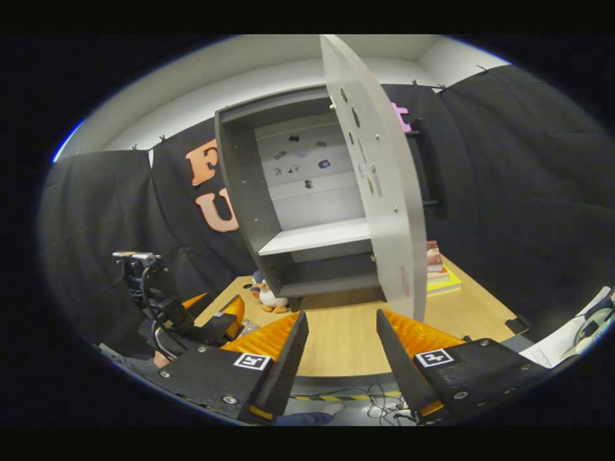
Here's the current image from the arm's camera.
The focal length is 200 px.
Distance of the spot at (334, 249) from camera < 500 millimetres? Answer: no
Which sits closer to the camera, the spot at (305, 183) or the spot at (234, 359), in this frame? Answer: the spot at (234, 359)
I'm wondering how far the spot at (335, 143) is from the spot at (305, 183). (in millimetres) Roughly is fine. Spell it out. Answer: two hundred forty-seven millimetres
